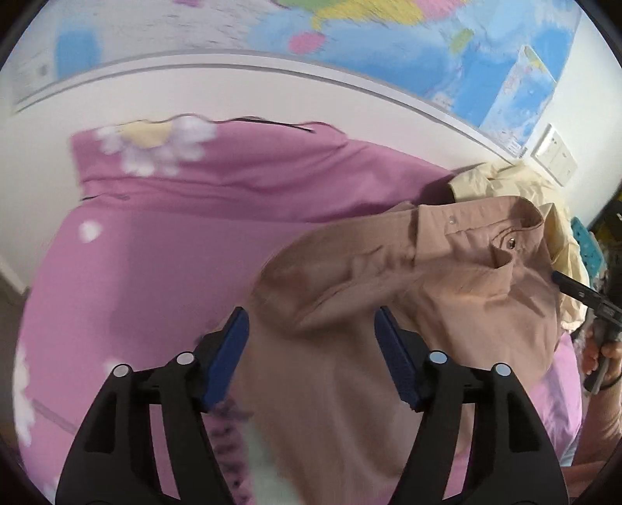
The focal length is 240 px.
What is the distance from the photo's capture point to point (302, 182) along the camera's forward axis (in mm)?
298

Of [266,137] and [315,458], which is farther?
[266,137]

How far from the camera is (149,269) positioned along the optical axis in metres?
0.177

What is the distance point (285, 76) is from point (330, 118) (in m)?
0.076

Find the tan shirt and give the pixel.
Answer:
(407,294)

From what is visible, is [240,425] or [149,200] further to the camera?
[149,200]

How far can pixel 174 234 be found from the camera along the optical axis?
0.208 meters

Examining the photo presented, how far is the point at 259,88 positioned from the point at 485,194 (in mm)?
332

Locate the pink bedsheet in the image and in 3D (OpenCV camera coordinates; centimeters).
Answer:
[164,249], at (-13.5, -0.2, 19.4)

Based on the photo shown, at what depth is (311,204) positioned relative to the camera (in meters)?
0.319

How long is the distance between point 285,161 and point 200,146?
0.104 meters

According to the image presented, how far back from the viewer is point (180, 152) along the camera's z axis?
0.783ft

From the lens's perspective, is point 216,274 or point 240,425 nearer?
point 240,425

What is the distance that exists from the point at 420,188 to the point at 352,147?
0.429ft

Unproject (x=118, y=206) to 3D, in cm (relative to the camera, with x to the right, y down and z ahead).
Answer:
(-22.8, -5.3, 21.7)

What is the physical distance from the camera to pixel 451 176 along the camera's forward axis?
317 mm

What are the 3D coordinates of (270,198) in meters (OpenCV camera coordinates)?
(-0.051, -0.068, 0.302)

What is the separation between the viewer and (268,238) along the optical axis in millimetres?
238

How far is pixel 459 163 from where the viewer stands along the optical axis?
0.307 meters
